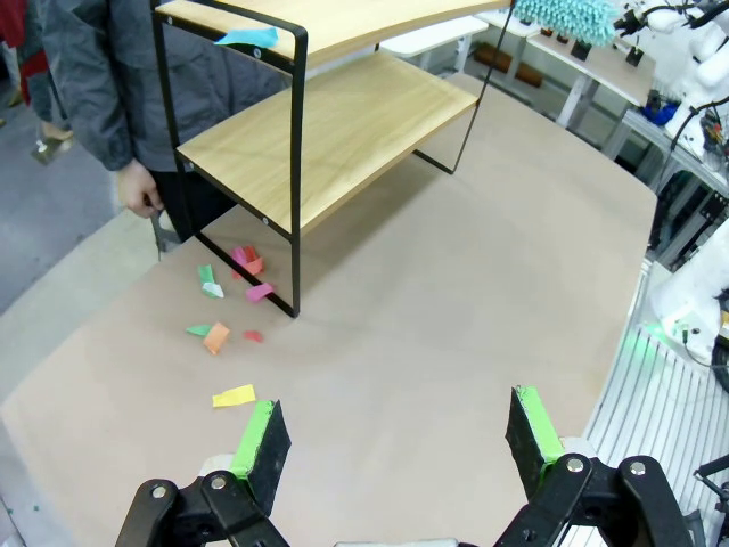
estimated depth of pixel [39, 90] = 1.504 metres
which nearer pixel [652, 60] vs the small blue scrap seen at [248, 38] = The small blue scrap seen at [248, 38]
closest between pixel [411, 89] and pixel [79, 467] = Pixel [79, 467]
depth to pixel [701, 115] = 1.372 metres
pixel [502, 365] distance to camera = 0.519 metres
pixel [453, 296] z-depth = 0.570 metres
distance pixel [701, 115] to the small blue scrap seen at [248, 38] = 2.088 metres
